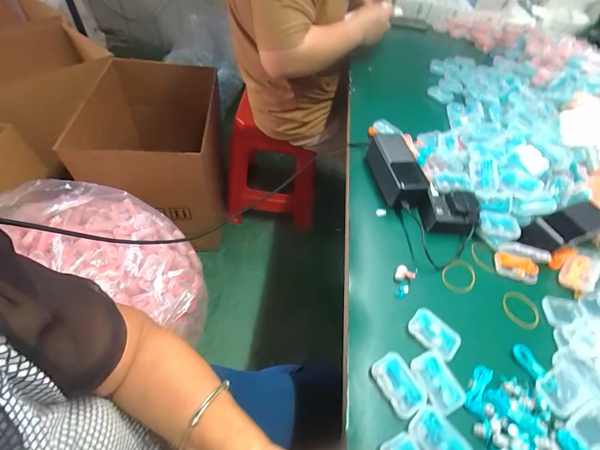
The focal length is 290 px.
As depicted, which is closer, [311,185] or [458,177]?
[458,177]

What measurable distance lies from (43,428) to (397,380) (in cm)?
29.2

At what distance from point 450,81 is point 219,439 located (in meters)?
0.828

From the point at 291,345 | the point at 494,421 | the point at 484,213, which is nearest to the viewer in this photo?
the point at 494,421

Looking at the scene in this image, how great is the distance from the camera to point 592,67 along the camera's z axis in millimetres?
693

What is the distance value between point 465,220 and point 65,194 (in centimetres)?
93.2

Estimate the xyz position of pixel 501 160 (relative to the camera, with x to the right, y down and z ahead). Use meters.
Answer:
(0.320, -0.103, 0.464)

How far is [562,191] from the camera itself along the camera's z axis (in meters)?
0.470

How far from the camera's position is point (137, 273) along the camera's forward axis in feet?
2.183

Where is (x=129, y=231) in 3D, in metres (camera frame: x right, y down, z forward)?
(-0.435, 0.016, 0.747)

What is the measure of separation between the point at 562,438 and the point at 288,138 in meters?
0.817

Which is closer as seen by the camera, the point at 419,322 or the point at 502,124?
the point at 419,322

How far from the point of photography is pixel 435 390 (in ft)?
1.001

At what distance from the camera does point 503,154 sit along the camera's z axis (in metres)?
0.465

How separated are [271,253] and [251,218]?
0.692 ft

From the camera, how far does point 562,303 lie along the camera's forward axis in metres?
0.387

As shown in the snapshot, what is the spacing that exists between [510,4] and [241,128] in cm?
89.0

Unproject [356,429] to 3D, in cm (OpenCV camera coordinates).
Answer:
(5.5, 20.0, 28.5)

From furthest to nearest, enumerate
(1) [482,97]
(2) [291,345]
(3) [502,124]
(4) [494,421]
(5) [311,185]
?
(5) [311,185] > (2) [291,345] > (1) [482,97] > (3) [502,124] > (4) [494,421]

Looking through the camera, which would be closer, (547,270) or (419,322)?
(419,322)

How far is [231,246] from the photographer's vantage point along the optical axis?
4.226 feet

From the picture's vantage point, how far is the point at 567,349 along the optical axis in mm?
348

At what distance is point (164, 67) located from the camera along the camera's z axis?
1.122 meters
